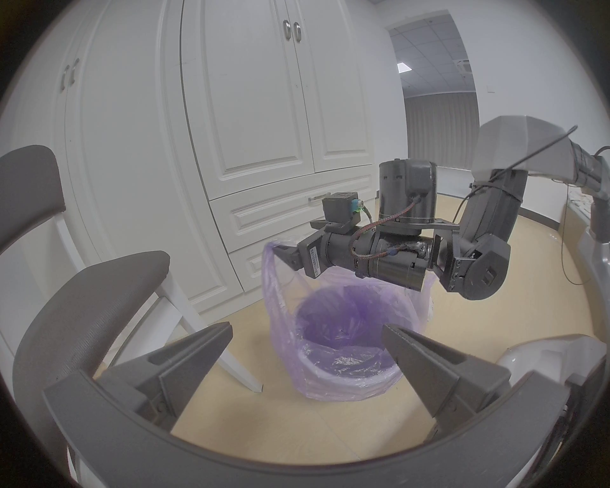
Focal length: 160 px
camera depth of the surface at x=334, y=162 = 0.64 m.
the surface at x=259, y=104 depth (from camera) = 0.41 m.
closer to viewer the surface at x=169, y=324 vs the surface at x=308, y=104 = The surface at x=169, y=324.
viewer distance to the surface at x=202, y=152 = 0.38 m.
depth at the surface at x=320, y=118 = 0.54 m.
